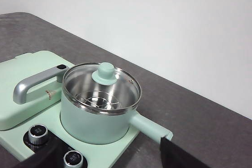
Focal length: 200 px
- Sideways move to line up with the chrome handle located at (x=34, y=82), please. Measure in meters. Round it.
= 0.15 left
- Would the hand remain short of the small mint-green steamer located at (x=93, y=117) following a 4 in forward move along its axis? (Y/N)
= Y
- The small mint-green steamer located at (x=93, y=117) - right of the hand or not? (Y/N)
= N
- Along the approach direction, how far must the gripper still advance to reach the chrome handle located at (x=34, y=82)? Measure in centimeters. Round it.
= 28
